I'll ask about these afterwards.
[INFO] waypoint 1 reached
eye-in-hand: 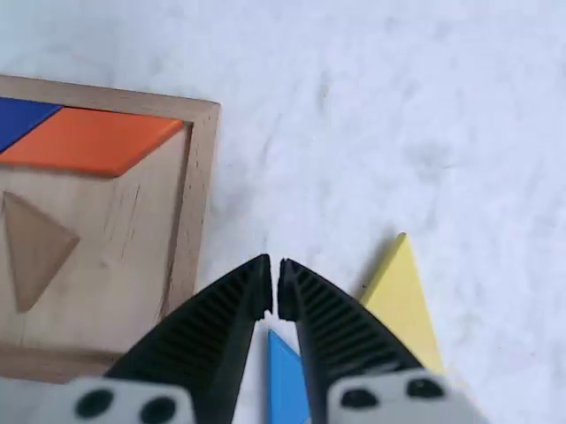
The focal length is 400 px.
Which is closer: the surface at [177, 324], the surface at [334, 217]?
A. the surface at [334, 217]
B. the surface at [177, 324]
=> B
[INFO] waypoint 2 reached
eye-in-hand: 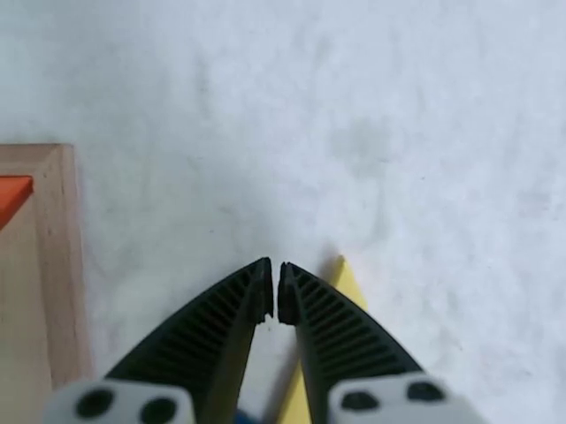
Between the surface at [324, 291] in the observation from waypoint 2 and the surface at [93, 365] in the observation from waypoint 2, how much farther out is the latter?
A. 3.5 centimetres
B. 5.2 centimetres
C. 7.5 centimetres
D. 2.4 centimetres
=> A
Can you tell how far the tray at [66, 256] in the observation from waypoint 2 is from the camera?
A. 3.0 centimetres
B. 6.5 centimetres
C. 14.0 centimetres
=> C
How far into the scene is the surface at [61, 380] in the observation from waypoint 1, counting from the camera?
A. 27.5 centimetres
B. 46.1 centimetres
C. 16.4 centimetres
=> C
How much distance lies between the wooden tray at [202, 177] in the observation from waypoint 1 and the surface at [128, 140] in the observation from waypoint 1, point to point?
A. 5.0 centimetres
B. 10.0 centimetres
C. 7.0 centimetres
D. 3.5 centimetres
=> D
